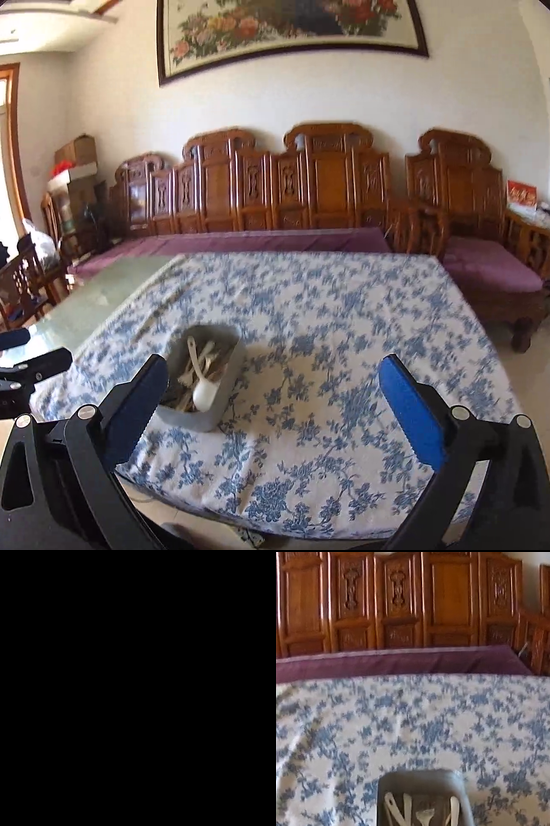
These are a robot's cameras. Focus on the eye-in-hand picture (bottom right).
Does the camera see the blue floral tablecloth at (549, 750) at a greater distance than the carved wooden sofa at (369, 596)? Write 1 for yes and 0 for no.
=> 0
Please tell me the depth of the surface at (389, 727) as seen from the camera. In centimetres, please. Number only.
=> 65.9
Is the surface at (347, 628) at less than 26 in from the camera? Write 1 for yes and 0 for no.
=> 0
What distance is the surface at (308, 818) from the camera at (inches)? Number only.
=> 16.9
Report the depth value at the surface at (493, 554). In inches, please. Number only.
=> 56.2
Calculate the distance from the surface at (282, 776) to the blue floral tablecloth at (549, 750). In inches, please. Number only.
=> 20.1
